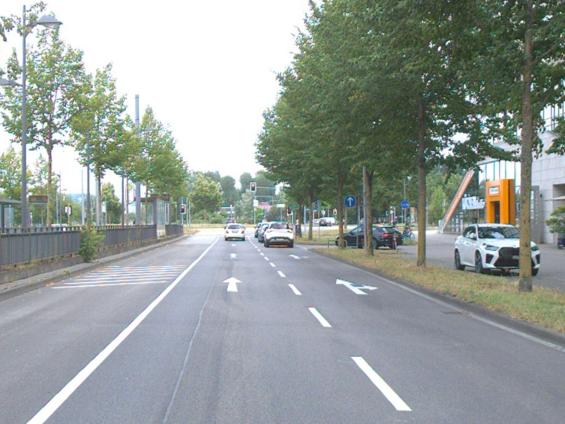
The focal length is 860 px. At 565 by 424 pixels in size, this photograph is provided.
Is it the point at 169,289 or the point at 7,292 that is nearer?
the point at 7,292

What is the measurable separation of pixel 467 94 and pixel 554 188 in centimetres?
2853

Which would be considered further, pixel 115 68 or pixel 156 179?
pixel 156 179

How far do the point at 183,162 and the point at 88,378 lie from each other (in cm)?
5985

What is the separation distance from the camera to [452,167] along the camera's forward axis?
27.2 metres

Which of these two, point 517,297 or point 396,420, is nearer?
point 396,420

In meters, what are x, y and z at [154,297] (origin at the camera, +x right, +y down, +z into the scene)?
(-2.66, 1.69, 17.65)

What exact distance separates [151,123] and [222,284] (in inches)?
1461

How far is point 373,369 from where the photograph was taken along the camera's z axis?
30.0ft

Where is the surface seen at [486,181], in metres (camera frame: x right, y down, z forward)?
(14.93, -2.07, 63.61)

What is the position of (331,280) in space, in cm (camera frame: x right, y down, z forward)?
(132, 179, 2344)

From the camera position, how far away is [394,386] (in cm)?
822

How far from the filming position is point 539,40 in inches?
729

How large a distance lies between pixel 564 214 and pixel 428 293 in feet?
111

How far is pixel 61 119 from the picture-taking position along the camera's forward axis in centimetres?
2745

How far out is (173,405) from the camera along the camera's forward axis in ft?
23.5

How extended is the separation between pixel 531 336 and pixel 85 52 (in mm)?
19152

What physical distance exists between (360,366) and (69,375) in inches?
122

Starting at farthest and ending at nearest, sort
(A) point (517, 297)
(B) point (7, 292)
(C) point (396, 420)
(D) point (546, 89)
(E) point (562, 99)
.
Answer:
1. (E) point (562, 99)
2. (D) point (546, 89)
3. (B) point (7, 292)
4. (A) point (517, 297)
5. (C) point (396, 420)

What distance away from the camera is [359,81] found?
24685mm

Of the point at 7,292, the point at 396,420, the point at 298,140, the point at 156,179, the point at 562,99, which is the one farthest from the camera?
the point at 156,179

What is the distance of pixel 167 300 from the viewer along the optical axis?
1699 centimetres

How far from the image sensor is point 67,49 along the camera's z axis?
27.1 metres
